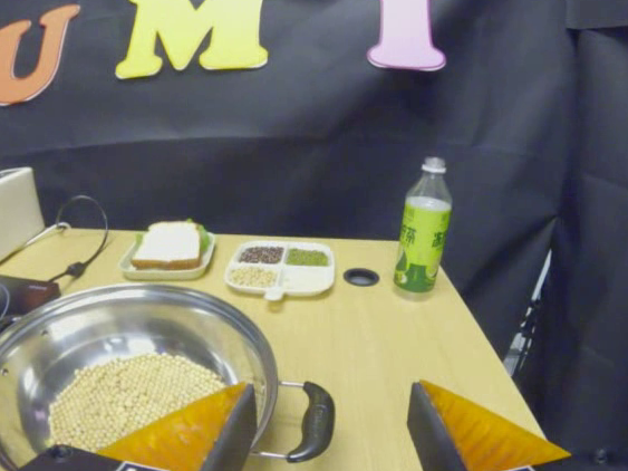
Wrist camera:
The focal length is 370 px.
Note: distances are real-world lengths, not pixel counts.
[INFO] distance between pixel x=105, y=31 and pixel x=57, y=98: 8.6 inches
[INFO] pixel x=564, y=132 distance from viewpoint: 26.7 inches
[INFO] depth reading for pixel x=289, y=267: 21.5 inches
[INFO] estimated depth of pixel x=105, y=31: 24.5 inches
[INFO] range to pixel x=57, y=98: 25.9 inches
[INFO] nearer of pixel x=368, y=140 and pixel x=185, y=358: pixel x=185, y=358
